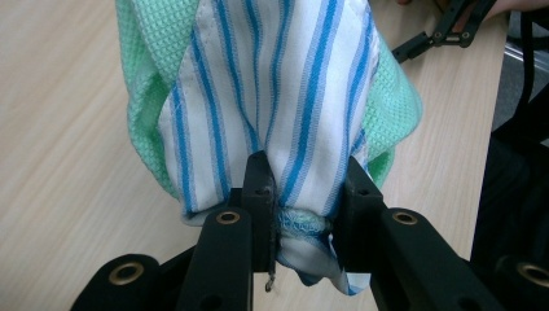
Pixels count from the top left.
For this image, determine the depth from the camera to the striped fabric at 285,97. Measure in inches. Approximately 3.1 in.
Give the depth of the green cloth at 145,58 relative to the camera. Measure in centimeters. About 10.2 cm.
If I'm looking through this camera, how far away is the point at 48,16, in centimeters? The depth is 27.2 cm.
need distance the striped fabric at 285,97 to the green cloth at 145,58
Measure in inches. ~2.3 in
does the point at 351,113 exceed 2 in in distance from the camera Yep.
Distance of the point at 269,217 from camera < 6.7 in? Yep.
